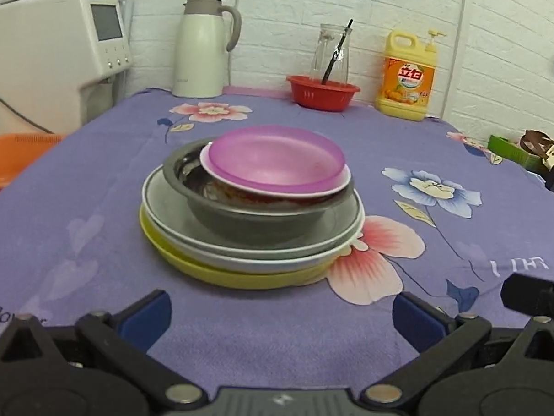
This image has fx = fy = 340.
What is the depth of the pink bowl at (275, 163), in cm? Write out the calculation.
True size ≈ 10.8 cm
Edges: (200, 152), (349, 170)
Size in the image = sqrt((349 - 200)^2 + (170 - 152)^2) = 150 px
Depth = focal length * true size / size in the image = 340 * 10.8 / 150 = 24.5 cm
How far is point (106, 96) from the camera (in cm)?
77.4
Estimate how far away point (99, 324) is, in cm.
8.2
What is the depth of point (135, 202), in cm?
29.6
